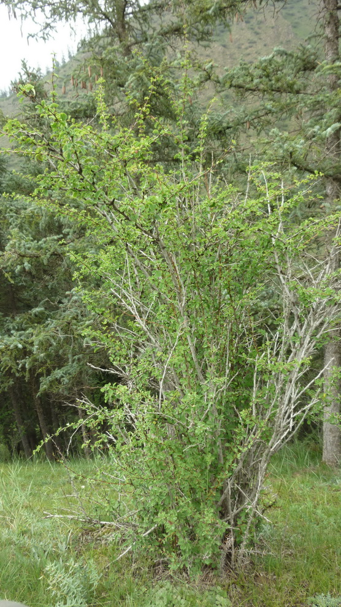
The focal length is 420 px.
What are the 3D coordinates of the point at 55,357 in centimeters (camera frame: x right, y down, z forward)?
(-253, 118, 928)

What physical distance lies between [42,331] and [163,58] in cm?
507

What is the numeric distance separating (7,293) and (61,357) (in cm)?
303

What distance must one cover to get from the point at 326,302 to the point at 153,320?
4.32 ft

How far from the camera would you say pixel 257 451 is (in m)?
3.16

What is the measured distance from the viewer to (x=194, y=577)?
116 inches

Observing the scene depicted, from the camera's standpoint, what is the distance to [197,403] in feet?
9.37

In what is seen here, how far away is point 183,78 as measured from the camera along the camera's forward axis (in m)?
3.44

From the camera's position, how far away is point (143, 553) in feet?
10.8

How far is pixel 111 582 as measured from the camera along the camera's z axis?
3002 mm

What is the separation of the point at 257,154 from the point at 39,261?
4357 millimetres

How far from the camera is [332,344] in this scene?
657 cm

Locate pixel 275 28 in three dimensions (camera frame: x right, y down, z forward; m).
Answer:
(14.42, -37.94, 58.09)

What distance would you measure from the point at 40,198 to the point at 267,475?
21.7ft

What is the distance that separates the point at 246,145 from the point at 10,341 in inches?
218

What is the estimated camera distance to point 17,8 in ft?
26.4

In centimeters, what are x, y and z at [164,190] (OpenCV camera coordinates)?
(-4, -70, 260)

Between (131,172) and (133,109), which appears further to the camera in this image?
(133,109)

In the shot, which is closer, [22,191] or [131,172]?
[131,172]

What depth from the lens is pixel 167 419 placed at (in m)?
3.00

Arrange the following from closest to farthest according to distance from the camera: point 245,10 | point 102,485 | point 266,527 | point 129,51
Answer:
point 266,527 < point 102,485 < point 245,10 < point 129,51

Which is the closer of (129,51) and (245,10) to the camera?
(245,10)

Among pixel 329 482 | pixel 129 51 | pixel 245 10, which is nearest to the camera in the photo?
pixel 329 482
